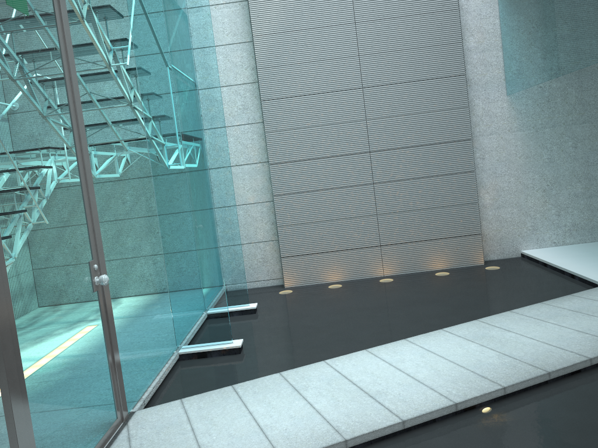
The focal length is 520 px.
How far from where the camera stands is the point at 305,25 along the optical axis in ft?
16.3

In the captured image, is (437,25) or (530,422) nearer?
(530,422)

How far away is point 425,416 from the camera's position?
7.26ft

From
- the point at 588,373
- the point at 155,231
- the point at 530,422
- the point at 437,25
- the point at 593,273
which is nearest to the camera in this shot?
the point at 530,422

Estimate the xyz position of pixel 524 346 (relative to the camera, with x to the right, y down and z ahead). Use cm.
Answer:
(122, 76, 280)

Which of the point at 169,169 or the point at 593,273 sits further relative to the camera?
the point at 593,273

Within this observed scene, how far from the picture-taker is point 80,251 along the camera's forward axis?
227 centimetres

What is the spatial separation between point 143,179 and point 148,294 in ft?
2.35

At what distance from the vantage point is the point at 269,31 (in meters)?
4.98

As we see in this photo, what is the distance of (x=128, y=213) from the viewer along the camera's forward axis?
288 centimetres

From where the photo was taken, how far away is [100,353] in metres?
2.34

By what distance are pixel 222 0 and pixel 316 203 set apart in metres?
2.23

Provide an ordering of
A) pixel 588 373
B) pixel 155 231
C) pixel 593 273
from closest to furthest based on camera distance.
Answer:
pixel 588 373 < pixel 155 231 < pixel 593 273

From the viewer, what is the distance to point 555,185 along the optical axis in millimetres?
5218

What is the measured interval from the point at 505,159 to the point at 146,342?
12.9ft

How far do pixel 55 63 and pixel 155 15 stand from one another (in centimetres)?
123

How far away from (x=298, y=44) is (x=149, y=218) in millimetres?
2571

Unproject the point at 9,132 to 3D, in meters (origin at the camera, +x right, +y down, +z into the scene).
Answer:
(-1.03, -0.26, 1.83)

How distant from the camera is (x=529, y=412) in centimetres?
223

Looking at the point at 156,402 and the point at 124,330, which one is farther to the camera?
the point at 156,402

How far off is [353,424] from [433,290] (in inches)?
94.6

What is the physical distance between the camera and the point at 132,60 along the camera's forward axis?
10.8ft

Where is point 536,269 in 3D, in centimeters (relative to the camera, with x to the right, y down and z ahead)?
(215, 57, 468)
